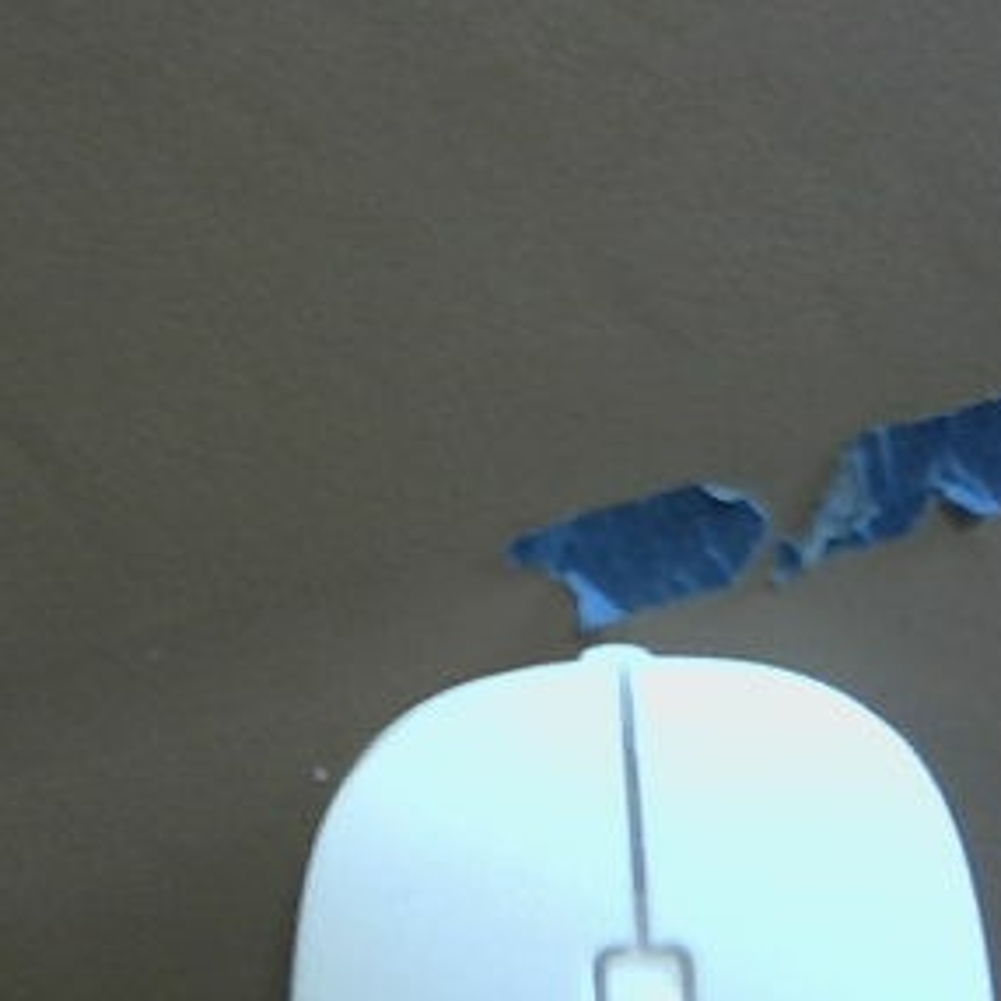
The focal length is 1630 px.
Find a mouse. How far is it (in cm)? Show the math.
Pixel: (638, 936)
Opposite edges: (299, 920), (981, 920)
Apparent size = 981 - 299 = 682 px
Physical size ~ 5.5 cm
Depth = focal length * physical size / apparent size = 1630 * 5.5 / 682 = 13.1 cm
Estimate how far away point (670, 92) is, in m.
0.138
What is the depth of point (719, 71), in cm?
13.8
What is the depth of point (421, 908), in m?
0.129
